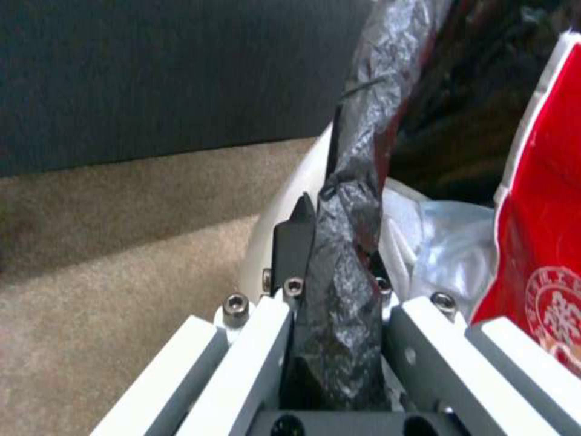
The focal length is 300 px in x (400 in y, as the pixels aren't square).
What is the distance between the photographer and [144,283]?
412mm

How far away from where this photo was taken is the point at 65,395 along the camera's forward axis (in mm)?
334

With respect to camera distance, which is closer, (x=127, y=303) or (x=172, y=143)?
(x=172, y=143)

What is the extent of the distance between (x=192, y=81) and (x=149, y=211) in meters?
0.264

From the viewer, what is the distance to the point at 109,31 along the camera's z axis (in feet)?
0.609

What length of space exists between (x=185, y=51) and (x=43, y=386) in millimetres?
327

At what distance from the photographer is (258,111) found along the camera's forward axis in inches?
11.95

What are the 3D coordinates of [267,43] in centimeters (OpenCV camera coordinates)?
(-1.8, -10.8, 25.1)

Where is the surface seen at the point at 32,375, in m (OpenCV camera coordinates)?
(-0.286, 0.136, 0.328)

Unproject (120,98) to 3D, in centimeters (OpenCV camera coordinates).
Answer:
(-12.5, -6.5, 22.0)

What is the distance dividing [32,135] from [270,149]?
42.8cm

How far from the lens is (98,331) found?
1.213ft

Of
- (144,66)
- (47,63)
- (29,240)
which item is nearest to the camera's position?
(47,63)

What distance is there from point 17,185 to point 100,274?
0.139 metres

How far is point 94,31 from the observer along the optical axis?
0.593 ft

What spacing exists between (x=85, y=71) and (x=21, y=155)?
0.074 metres

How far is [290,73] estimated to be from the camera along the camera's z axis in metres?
0.288

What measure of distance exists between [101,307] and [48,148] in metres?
0.215

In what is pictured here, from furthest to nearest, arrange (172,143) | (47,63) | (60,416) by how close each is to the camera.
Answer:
(60,416) > (172,143) > (47,63)

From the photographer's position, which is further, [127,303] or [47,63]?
[127,303]

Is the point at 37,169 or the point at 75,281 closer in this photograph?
the point at 37,169

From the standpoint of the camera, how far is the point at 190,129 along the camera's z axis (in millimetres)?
275

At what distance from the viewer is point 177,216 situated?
0.468 metres
